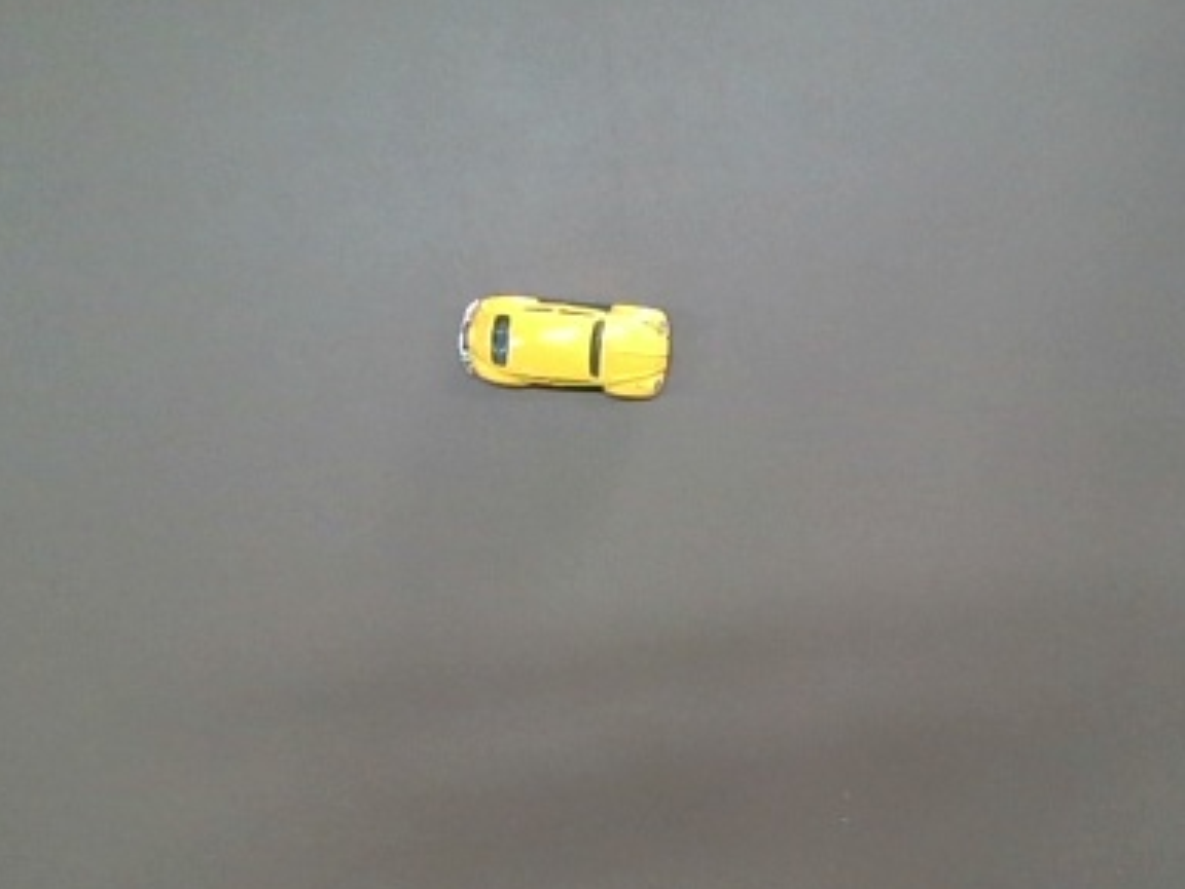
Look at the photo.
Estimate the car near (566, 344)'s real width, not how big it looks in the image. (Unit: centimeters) 4.3 cm
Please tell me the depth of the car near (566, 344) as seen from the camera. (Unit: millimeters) 624 mm
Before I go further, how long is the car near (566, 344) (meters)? 0.112 m
